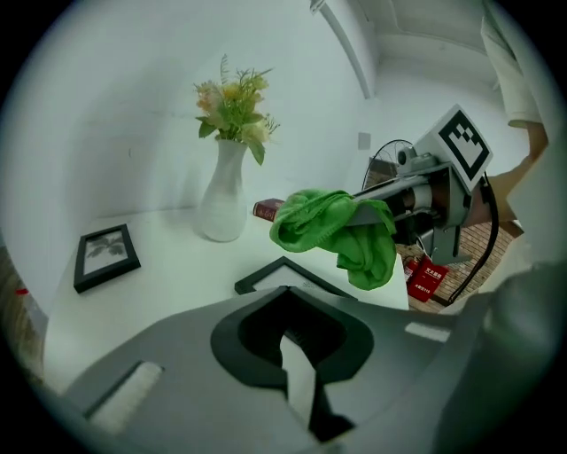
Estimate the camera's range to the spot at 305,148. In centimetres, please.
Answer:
70
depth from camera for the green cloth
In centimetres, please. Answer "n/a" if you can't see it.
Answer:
13
